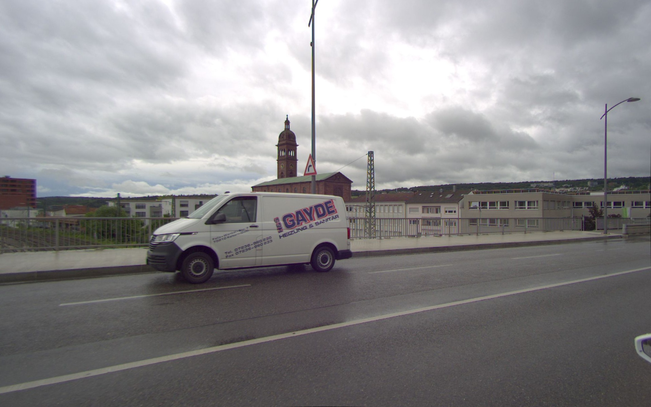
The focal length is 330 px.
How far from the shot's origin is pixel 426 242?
13829mm

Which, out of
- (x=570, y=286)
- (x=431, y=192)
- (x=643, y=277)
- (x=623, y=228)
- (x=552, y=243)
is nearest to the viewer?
(x=570, y=286)

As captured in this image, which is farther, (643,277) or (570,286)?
(643,277)

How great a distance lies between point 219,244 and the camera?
23.1 feet

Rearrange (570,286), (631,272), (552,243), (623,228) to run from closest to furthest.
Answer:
(570,286)
(631,272)
(552,243)
(623,228)

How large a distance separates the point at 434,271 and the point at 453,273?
0.43 m

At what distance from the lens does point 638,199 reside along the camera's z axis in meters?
69.2

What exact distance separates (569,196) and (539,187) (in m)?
19.5

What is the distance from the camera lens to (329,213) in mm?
8546

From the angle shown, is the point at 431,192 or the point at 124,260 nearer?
the point at 124,260

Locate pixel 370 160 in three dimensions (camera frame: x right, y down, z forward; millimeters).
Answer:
(4458, -4591, 35271)

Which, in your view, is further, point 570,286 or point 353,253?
point 353,253

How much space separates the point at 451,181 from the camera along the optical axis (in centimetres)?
7821

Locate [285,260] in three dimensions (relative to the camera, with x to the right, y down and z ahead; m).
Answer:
(-1.01, 1.24, 7.90)

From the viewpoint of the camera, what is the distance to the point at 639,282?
22.5 feet

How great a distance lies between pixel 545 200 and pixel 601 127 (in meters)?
46.4

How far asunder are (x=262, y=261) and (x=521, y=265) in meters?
6.85

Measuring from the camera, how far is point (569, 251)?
39.4 ft

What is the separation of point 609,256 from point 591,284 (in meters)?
5.55

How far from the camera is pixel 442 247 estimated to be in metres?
13.9

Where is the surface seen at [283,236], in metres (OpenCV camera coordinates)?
(-1.03, 0.68, 7.78)

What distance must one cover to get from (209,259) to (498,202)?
70316mm

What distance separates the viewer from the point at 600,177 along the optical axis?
23060 mm
